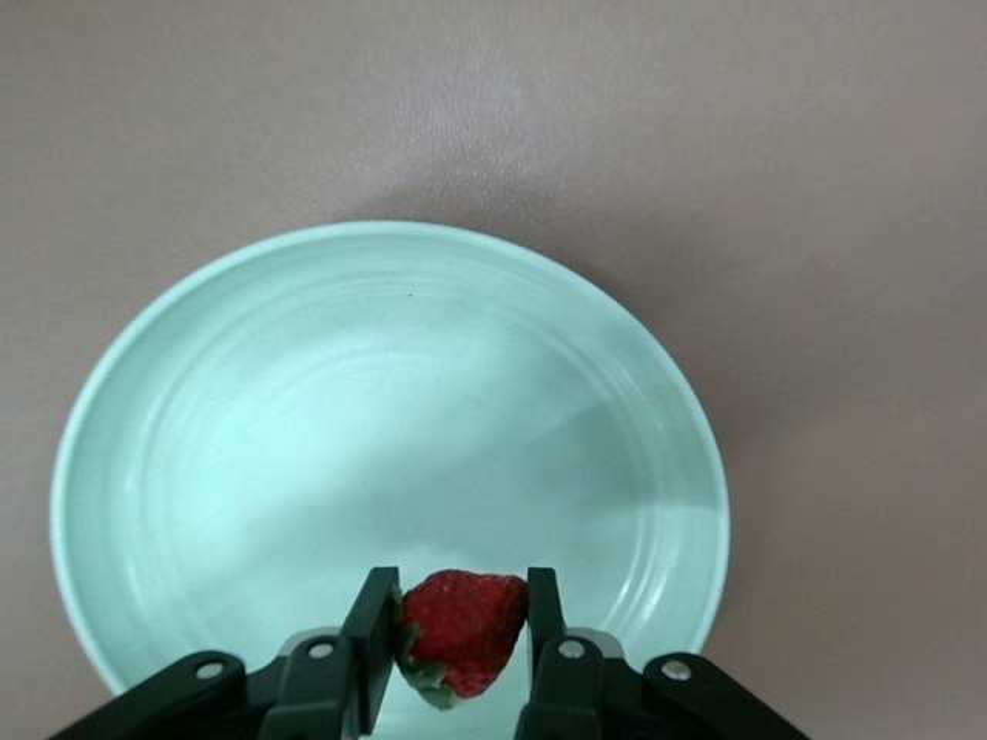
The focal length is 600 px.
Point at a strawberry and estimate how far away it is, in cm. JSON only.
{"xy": [460, 615], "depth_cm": 13.7}
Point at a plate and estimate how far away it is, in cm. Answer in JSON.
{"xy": [347, 400], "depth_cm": 18.6}
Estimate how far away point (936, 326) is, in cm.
19.3
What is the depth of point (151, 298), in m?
0.182
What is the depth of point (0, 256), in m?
0.178
